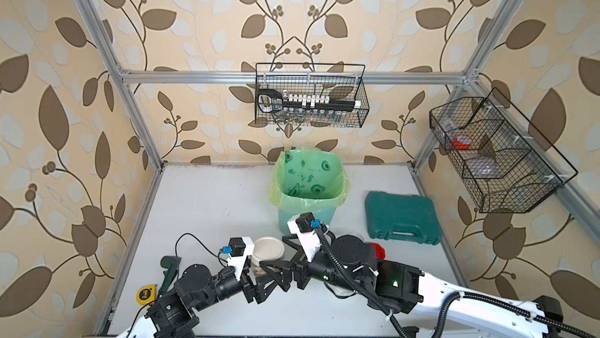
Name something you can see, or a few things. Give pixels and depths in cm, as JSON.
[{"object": "yellow-green bin liner bag", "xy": [305, 182], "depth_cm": 100.3}, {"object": "green plastic tool case", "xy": [406, 217], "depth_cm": 98.3}]
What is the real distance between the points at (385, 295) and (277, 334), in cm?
43.8
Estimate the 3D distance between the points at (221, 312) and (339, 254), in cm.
65.6
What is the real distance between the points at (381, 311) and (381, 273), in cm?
6.5
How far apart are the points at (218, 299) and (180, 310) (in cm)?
7.7
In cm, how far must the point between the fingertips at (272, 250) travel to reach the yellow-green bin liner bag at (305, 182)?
44.1
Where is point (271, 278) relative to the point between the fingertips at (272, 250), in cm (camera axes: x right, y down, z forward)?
-0.2, 5.3, -2.7
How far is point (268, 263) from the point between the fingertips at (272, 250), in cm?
6.2
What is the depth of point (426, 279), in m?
0.470
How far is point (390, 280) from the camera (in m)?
0.476
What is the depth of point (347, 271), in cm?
45.6
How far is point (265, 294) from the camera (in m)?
0.589
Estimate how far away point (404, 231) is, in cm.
99.2
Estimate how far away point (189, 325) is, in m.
0.546
